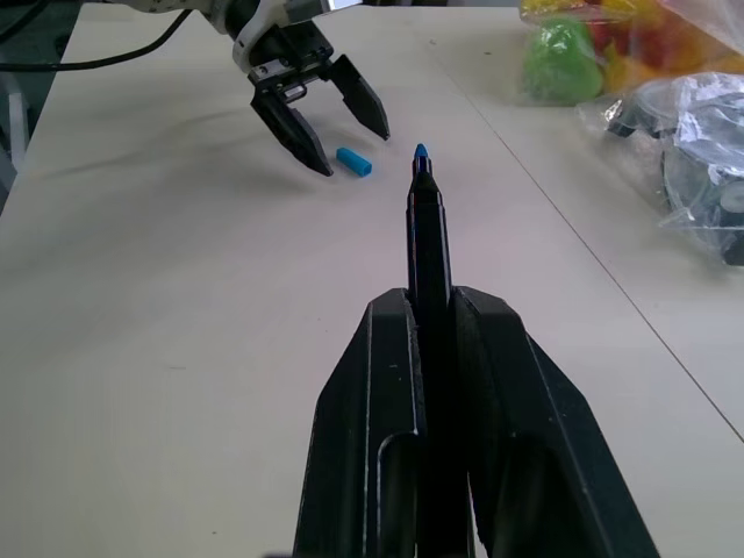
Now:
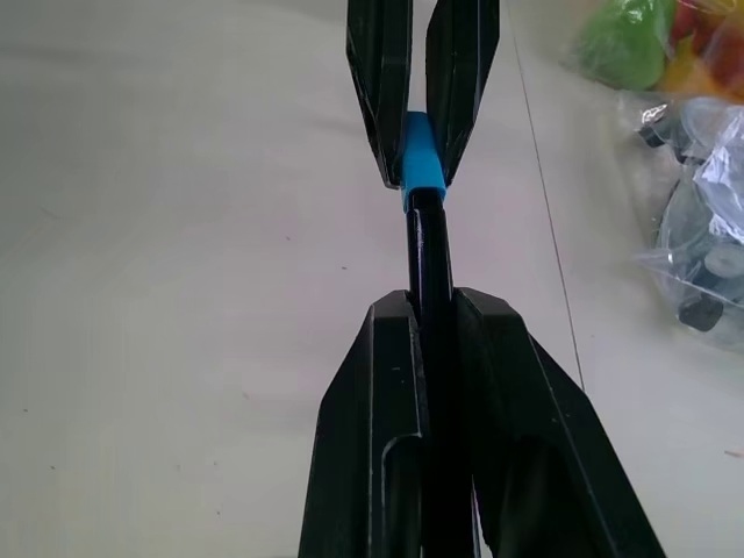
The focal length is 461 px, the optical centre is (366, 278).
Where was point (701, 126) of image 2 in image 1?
[658, 104]
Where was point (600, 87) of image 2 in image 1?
[558, 109]
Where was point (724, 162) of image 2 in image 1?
[693, 122]
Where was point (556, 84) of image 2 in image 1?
[520, 120]
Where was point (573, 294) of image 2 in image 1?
[621, 277]
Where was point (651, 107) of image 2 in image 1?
[609, 107]
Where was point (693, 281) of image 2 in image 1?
[721, 225]
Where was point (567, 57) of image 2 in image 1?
[519, 97]
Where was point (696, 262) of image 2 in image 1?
[714, 208]
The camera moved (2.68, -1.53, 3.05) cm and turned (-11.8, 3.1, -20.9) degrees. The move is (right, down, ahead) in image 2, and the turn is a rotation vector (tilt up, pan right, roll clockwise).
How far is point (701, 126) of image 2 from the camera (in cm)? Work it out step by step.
Match in image 1: (658, 104)
Lens distortion: small
Corrected for the turn = (658, 104) rotated by (11.8, -3.1, 20.9) degrees = (707, 118)
Parallax in y = 118 - 126 = -8 px, too small to triangulate
Estimated depth ≈ 32.8 cm
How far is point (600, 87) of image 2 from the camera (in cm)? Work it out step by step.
Match in image 1: (558, 109)
Lens distortion: small
Corrected for the turn = (558, 109) rotated by (11.8, -3.1, 20.9) degrees = (612, 83)
Parallax in x = 612 - 600 = 12 px
Pixels from centre = 612 - 366 = 246 px
Depth = (focal length × move right - pixels from centre × move ahead) / parallax = (461 × 2.68 - 246 × 3.05) / 12 = (1235.48 - 750.3) / 12 = 485.18 / 12 = 40.4 cm
